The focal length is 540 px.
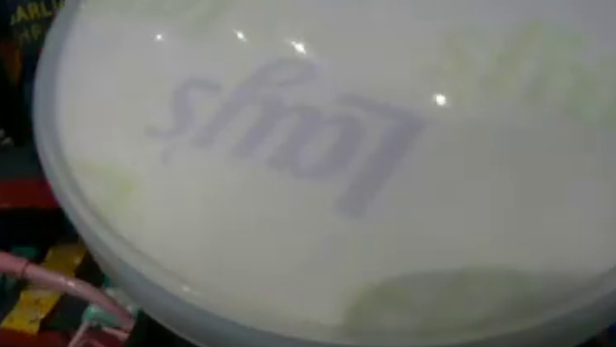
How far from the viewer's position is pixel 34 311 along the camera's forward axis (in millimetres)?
1088

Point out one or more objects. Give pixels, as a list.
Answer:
- pale plastic lid (387, 131)

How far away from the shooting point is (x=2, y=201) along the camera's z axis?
2.492 feet

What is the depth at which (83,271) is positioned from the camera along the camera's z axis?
116.0cm

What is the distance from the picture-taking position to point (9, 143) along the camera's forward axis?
32.16 inches

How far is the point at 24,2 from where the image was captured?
72.4 centimetres
